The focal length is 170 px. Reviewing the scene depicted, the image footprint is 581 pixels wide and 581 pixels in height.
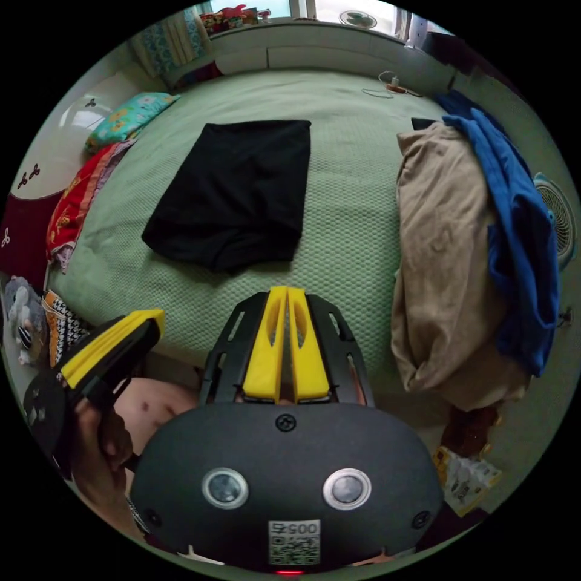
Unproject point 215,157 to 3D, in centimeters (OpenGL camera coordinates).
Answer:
(-14.0, 24.4, -22.3)

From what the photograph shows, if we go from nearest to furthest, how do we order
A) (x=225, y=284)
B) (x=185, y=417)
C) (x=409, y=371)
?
(x=185, y=417) < (x=409, y=371) < (x=225, y=284)

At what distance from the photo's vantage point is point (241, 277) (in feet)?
0.696

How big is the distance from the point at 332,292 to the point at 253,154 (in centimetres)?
26.5

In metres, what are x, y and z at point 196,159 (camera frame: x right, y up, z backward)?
(-0.174, 0.243, -0.216)

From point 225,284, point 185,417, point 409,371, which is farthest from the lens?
point 225,284

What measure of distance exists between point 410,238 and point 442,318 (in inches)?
3.09

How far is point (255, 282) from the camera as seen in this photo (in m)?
0.210

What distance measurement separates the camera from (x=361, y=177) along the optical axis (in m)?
0.220

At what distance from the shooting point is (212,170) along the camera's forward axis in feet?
0.718

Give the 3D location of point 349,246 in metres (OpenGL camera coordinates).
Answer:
(0.071, 0.062, -0.206)

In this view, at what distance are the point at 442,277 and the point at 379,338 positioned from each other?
10.3 centimetres

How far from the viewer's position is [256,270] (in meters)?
0.213

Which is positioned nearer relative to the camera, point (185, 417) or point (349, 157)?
point (185, 417)

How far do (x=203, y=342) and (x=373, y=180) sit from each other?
0.351 m

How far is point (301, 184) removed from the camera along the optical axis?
0.724 feet

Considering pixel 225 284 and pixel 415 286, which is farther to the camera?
pixel 225 284

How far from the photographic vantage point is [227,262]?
8.13 inches

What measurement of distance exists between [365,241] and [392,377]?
0.177 m

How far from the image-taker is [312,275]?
20.6 cm

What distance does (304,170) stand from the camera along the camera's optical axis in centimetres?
22.5

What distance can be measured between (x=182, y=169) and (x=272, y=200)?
19.4 centimetres

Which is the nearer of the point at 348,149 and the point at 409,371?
the point at 409,371
